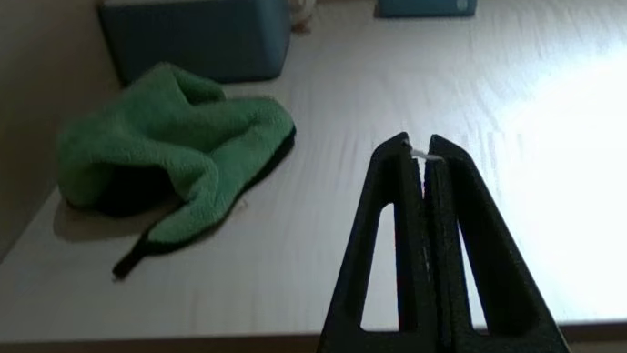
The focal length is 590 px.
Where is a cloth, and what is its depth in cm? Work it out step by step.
Position in the image: (187, 144)
Opposite edges: (89, 208), (261, 97)
Size in the image = √((261 - 89)² + (208 - 97)²) = 205 px
Real size ≈ 15.7 cm
Depth = focal length · real size / size in the image = 590 · 15.7 / 205 = 45.2 cm
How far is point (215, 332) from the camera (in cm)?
34.7
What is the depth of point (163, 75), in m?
0.448
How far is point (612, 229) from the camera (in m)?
0.392
